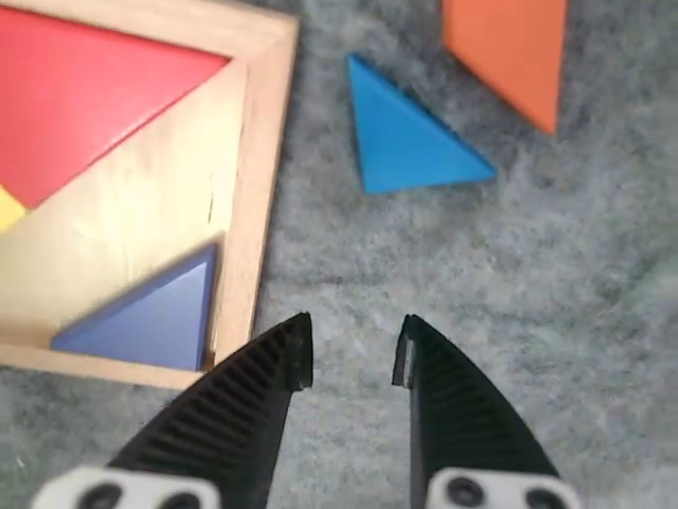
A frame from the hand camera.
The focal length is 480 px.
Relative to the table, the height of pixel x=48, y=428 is 0.000 metres.
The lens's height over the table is 0.124 metres.
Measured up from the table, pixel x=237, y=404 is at 0.059 metres.
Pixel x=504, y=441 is 0.069 metres above the table.
